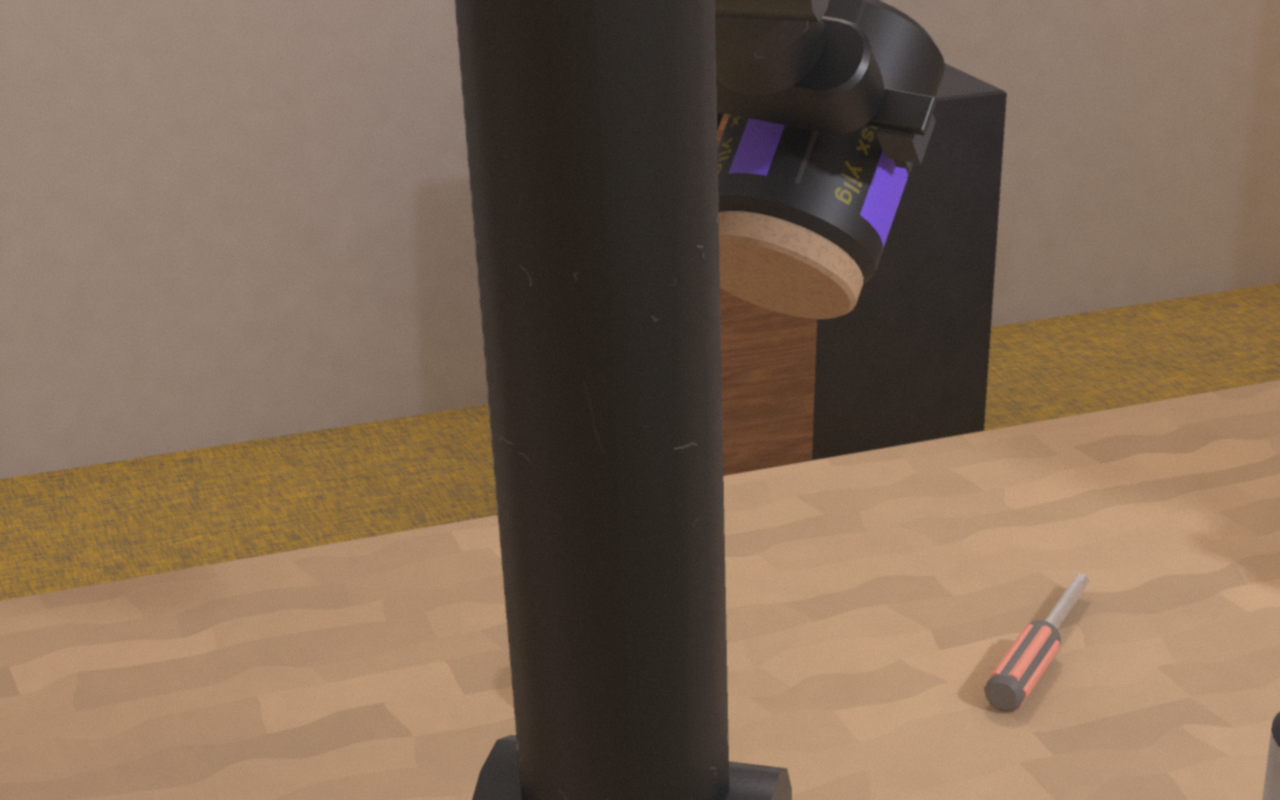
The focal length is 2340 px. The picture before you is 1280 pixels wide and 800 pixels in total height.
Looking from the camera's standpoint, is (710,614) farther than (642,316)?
Yes

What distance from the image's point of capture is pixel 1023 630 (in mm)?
1320

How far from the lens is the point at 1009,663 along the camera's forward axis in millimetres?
1282

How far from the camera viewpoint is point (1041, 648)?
51.29 inches

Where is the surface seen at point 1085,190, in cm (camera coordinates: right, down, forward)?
(83.2, -39.1, 436.5)

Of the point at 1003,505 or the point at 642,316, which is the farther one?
the point at 1003,505

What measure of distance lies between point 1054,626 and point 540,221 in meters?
0.767

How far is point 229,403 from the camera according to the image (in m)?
3.841

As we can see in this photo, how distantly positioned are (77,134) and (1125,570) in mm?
2492

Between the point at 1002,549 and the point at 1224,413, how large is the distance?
0.292 meters

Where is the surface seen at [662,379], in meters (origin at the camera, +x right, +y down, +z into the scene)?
(0.006, -0.006, 0.657)

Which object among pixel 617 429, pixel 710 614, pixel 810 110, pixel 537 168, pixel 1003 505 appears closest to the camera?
pixel 537 168

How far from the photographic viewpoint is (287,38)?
365.9 centimetres

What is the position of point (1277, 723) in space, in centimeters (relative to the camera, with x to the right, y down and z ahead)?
(28.8, 14.6, 105.5)

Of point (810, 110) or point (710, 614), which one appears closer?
point (710, 614)

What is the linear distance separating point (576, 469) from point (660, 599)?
0.055 m

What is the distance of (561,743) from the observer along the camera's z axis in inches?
28.77

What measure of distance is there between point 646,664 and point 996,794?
537 millimetres

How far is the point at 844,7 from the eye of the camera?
106.3 centimetres

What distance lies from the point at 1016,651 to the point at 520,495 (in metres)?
0.666

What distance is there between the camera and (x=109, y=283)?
368.7 cm

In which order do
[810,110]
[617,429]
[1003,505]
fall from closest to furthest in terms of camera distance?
[617,429] < [810,110] < [1003,505]

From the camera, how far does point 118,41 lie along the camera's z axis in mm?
3556
